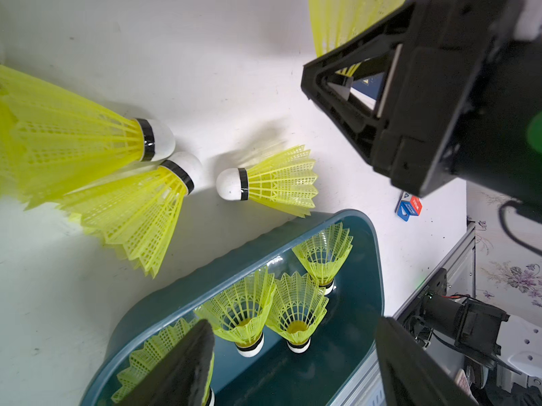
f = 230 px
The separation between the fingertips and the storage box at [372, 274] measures 18.2cm.
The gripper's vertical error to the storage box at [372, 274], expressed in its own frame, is 9.6cm down.
